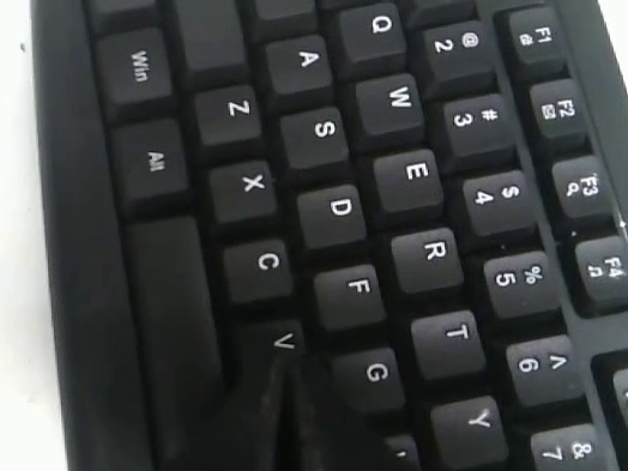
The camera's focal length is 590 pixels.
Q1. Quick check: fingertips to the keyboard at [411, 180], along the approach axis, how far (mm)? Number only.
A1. 32

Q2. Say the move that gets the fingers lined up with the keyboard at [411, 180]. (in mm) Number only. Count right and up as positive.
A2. +29, +44

